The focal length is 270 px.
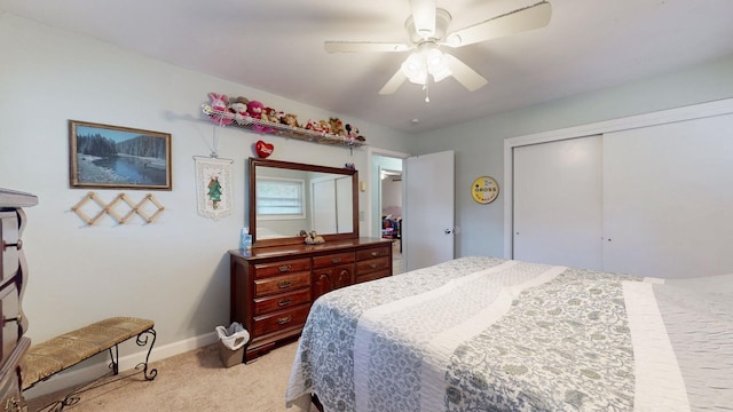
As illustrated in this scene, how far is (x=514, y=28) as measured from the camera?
1.32 metres

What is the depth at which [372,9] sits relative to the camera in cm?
158

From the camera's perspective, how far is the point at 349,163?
345cm

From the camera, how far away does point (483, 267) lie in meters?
2.02

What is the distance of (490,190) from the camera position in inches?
136

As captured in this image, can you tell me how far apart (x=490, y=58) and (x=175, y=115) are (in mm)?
2589

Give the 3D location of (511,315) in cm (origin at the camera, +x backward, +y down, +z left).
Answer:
(-117, 48, -63)

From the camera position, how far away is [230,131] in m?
2.52

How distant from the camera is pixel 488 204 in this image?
3480mm

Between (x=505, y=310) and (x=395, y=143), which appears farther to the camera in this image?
(x=395, y=143)

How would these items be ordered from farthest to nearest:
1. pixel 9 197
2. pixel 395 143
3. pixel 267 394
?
pixel 395 143 > pixel 267 394 > pixel 9 197

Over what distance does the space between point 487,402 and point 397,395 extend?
354 mm

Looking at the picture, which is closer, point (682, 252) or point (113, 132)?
point (113, 132)

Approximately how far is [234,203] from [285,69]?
129 centimetres

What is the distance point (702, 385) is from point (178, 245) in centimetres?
287

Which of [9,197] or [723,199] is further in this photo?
[723,199]

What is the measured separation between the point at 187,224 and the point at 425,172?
302 cm

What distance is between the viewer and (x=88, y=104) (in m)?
1.90

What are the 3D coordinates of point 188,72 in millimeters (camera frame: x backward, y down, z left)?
(-2293, -1131, 1510)

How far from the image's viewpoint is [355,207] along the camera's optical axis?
344 centimetres

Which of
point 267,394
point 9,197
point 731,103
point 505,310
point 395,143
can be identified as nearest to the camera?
point 9,197

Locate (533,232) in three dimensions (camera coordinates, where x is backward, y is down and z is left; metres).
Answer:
(-3.17, 0.32, -1.95)

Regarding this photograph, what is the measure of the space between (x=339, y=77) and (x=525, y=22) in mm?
1521
